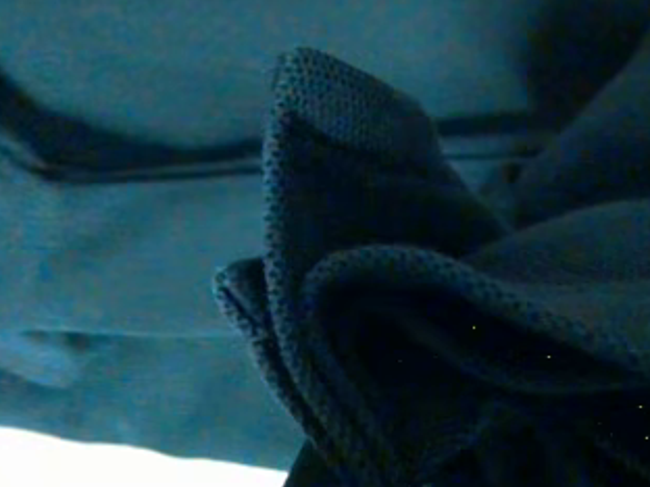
Operator: Find the depth of the point at x=494, y=48. A rough figure will do. Answer in a sentence.
Robot: Measured from the camera, the point at x=494, y=48 is 0.15 m away.
Operator: What is the true 3D distance from the point at x=494, y=48 to the point at x=167, y=134? A rough figure will do. Answer in a sentence.
Robot: The point at x=167, y=134 lies at a distance from the point at x=494, y=48 of about 0.09 m.
Operator: From the camera, how far is the point at x=126, y=92? A rough figure will do. Answer in a sentence.
Robot: In camera coordinates, the point at x=126, y=92 has a depth of 0.20 m.
Operator: From the point at x=582, y=48, how far is the point at x=126, y=92? A rough figure will do. Answer in a sentence.
Robot: The real-world distance between the point at x=582, y=48 and the point at x=126, y=92 is approximately 0.12 m.
